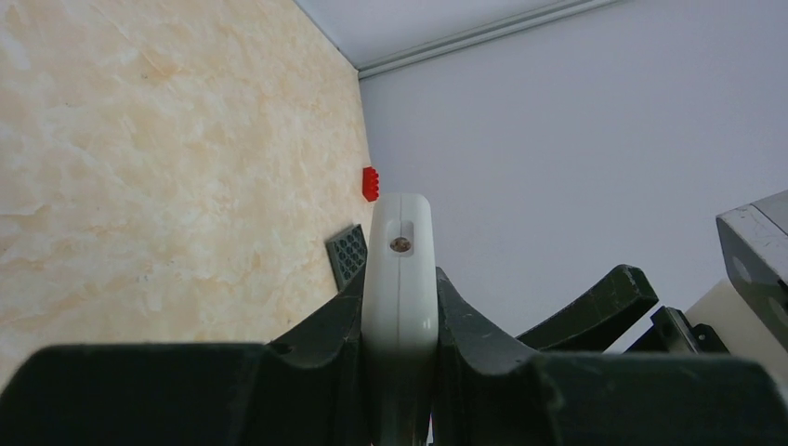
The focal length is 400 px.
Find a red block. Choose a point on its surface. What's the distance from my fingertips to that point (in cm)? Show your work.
Where the fingertips would meet: at (400, 275), depth ≈ 14.9 cm
Red block: at (370, 181), depth ≈ 80.9 cm
Ahead = object depth - fingertip depth = 80.9 - 14.9 = 66.0 cm
Right of the fingertips ≈ -6.1 cm
Down from the fingertips ≈ -10.2 cm
Straight-line distance = √(ahead² + right² + down²) = √(66.0² + (-6.1)² + (-10.2)²) = 67.1 cm
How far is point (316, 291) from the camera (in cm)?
55.2
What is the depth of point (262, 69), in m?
0.525
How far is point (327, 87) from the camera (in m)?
0.724
